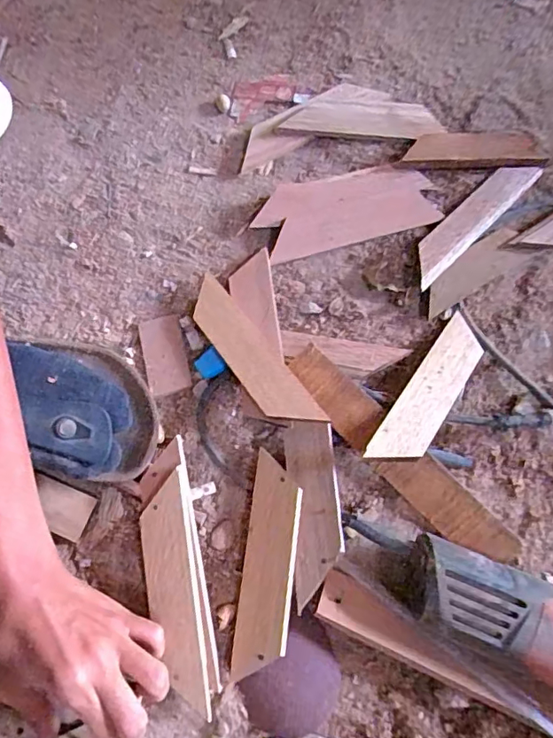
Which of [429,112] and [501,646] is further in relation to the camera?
[429,112]

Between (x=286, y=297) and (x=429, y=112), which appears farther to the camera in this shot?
(x=429, y=112)

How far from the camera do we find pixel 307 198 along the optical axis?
0.479 metres

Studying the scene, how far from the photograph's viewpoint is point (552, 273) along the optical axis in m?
0.481

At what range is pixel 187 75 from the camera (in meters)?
0.534

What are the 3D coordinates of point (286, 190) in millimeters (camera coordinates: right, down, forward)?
(7, -158, 478)

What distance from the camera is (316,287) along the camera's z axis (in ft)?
1.542

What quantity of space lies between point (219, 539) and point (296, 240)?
0.851ft

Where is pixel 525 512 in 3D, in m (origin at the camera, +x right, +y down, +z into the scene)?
(0.186, 0.109, 0.423)

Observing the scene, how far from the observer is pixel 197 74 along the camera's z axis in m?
0.534

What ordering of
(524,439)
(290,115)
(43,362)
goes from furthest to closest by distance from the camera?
(290,115)
(524,439)
(43,362)

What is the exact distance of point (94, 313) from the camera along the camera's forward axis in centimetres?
45.3

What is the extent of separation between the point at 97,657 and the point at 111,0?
624 millimetres

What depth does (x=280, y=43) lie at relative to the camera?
0.552 metres

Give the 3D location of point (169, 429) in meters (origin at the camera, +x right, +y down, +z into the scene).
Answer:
(-0.088, 0.049, 0.425)

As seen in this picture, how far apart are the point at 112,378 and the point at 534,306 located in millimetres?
353

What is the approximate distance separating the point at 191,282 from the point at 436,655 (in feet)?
1.111

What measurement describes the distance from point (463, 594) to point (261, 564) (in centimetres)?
13.3

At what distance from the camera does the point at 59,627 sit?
12.31 inches

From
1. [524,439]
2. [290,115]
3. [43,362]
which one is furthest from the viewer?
[290,115]

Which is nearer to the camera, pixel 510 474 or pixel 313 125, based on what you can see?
pixel 510 474

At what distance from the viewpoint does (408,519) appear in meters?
0.411

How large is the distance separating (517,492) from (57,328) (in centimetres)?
39.4
